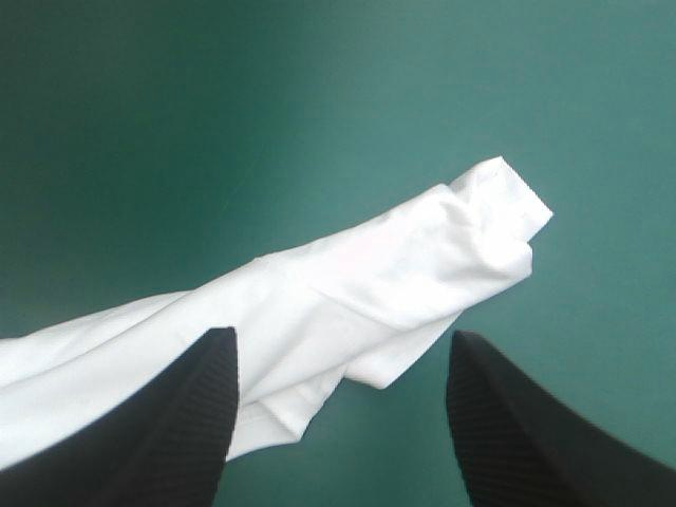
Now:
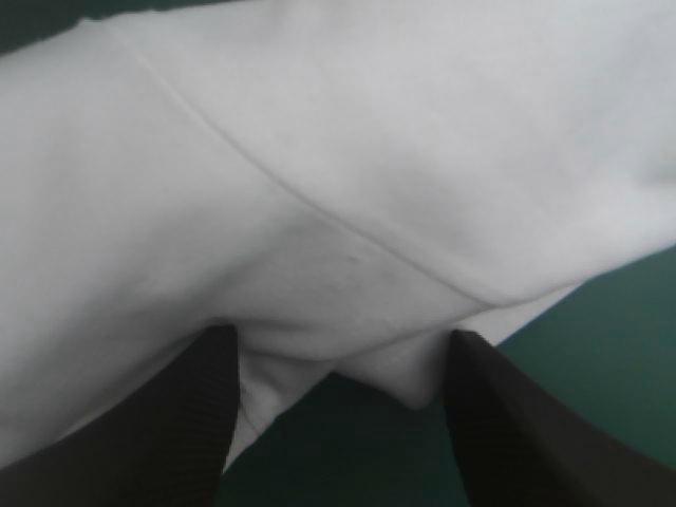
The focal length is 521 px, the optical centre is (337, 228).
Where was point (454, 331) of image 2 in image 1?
on the gripper
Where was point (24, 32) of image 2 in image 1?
[225, 264]
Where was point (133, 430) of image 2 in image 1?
on the gripper
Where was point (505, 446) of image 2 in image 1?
on the gripper
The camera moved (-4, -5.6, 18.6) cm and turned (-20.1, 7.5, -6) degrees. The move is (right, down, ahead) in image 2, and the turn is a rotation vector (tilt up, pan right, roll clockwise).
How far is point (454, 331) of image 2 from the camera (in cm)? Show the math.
Match in image 1: it moves with the camera, so can't triangulate
Estimated depth ≈ 11.9 cm
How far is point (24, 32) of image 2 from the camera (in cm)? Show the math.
Match in image 1: (225, 264)
Lens distortion: small
With the camera's turn undone = (225, 264) rotated by (20.1, -7.5, 6) degrees = (151, 58)
Parallax in x = 151 - 24 = 127 px
Pixels from centre = 151 - 337 = -186 px
Depth = (focal length * move right - pixels from centre * move ahead) / parallax = (521 * (-4) - (-186) * 18.6) / 127 = (-2084 - (-3459.6)) / 127 = 1375.6 / 127 = 10.8 cm
